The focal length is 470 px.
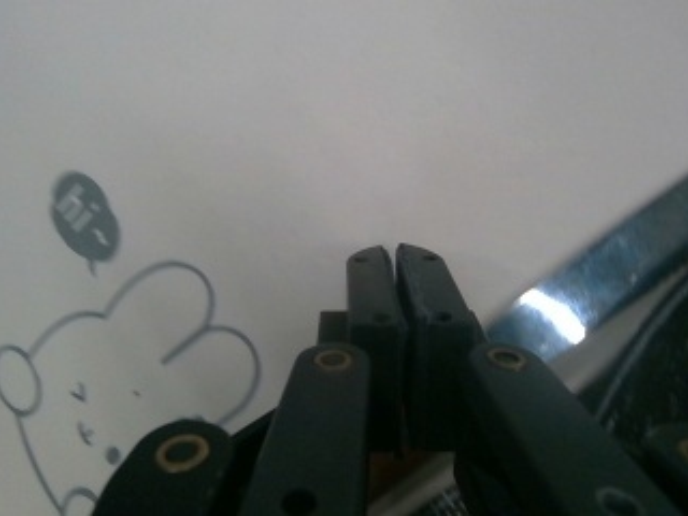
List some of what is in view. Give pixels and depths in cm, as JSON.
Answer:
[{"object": "knife", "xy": [643, 244], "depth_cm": 10.6}]

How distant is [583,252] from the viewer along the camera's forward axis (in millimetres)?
109

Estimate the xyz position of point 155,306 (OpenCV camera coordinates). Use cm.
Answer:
(-5.3, 1.4, 13.0)

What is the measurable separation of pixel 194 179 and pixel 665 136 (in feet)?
0.40

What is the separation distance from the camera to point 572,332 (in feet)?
0.35

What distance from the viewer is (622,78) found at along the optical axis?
0.11 meters

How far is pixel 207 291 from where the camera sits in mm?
128

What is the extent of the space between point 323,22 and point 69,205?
0.09 m

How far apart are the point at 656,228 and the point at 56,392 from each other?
16.3 centimetres

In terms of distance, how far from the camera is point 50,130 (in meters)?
0.15

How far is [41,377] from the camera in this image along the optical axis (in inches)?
5.31

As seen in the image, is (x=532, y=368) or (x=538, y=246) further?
(x=538, y=246)

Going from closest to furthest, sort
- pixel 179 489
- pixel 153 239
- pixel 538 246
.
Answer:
pixel 179 489
pixel 538 246
pixel 153 239

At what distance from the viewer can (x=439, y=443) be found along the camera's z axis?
0.257 ft

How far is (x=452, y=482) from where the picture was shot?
9.1 centimetres

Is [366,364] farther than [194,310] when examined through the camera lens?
No

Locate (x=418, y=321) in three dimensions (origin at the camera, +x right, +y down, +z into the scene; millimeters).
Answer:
(12, 11, 78)

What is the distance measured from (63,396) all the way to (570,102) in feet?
0.52
